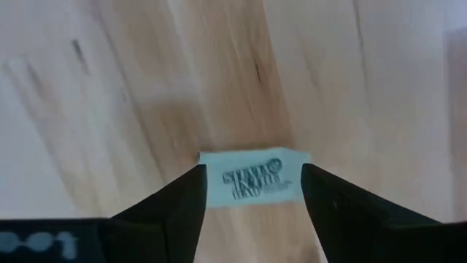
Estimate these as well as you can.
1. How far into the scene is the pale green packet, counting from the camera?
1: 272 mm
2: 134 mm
2
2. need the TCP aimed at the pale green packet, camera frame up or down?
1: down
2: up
1
